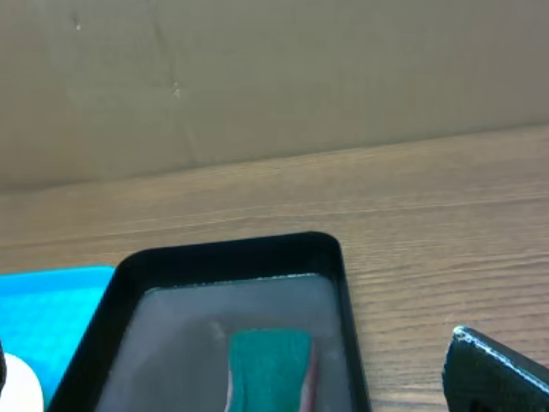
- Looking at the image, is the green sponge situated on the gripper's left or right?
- Right.
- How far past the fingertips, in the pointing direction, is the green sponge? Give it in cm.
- Approximately 14.4 centimetres.
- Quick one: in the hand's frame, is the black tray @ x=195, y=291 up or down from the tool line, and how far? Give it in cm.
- Down by 18.4 centimetres.
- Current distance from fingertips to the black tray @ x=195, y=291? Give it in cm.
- Approximately 31.5 centimetres.
